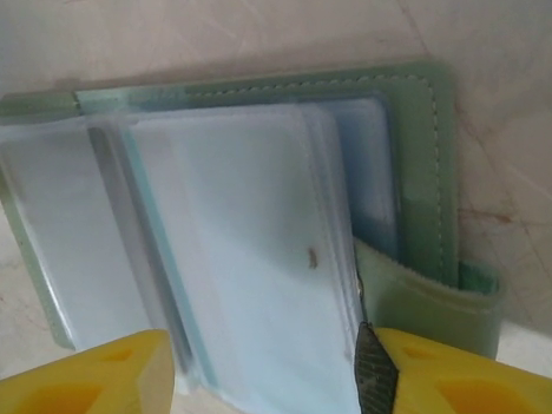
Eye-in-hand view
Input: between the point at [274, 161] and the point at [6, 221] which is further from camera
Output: The point at [6, 221]
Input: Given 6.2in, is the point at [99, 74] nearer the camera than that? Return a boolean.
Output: True
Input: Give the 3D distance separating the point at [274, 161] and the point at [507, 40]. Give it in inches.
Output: 1.8in
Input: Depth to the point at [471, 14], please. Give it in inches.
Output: 3.0in
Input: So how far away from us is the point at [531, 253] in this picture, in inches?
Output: 3.5in
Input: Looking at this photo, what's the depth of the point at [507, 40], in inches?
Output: 2.9in
